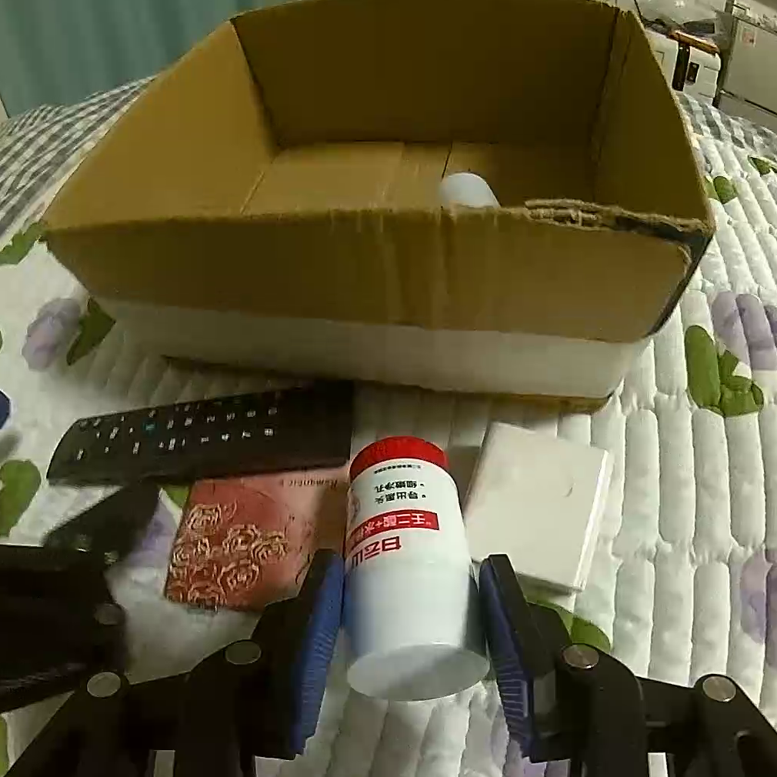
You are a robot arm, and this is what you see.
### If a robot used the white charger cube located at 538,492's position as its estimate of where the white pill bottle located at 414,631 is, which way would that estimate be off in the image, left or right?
Right

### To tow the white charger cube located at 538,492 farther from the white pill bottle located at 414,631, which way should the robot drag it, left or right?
Right

